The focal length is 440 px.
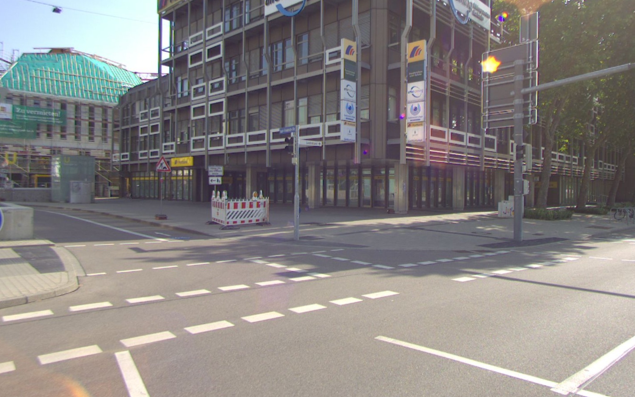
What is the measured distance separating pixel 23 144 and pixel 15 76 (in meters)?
8.60

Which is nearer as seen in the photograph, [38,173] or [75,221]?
[75,221]

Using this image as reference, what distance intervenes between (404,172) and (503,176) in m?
15.0

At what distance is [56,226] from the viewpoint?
17599 mm

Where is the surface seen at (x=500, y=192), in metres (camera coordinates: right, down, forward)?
(15.44, -0.47, 37.01)

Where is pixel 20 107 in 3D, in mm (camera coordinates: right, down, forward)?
(-36983, -10935, 54950)

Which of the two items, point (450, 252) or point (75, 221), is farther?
point (75, 221)

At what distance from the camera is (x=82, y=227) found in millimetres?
17659

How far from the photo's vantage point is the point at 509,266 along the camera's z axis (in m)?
9.56

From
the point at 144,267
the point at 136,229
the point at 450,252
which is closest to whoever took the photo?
the point at 144,267

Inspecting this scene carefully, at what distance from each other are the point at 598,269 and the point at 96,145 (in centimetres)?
6453

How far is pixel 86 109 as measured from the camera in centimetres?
6090

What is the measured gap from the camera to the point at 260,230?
659 inches

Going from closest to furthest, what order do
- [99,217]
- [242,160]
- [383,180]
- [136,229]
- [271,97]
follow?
1. [136,229]
2. [99,217]
3. [271,97]
4. [242,160]
5. [383,180]

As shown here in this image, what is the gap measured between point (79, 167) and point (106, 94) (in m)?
27.8

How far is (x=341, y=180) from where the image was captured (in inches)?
1377

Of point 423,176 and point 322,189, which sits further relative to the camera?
point 322,189

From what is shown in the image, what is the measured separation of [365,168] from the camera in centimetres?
3341

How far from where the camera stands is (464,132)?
2844 cm

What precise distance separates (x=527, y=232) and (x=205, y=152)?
2392 centimetres

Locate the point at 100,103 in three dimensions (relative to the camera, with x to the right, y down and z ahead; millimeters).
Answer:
(-30396, -12818, 61588)

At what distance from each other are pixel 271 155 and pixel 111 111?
107ft

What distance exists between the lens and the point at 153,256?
10363 millimetres
